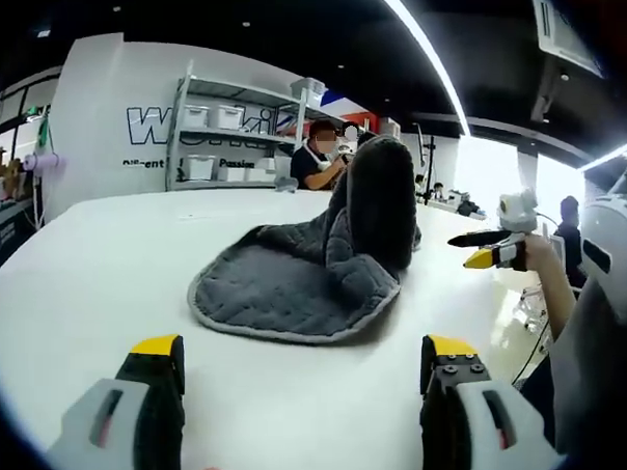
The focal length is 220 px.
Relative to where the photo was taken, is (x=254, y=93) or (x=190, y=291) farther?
(x=254, y=93)

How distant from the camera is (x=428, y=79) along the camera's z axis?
8.958ft

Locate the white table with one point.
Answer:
(78, 288)

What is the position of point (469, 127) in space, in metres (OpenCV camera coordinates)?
(4.097, -2.842, 4.100)

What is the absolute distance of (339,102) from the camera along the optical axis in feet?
12.90

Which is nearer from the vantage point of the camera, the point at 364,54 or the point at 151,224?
the point at 151,224

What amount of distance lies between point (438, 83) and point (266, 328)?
14.666 ft

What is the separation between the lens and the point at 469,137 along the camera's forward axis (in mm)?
4370

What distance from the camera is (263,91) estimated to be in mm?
2125

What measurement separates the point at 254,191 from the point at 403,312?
3.564ft

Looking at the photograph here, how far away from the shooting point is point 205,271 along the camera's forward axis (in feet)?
0.66

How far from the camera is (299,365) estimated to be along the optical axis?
5.22 inches

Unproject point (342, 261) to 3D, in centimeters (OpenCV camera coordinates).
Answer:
(2.9, 2.7, 21.7)

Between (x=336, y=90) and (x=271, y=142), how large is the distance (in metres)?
2.03

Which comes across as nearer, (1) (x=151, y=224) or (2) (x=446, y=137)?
(1) (x=151, y=224)

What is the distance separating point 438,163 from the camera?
520.0 centimetres

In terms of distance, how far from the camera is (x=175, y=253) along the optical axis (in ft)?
0.91

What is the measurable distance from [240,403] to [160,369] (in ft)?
0.19
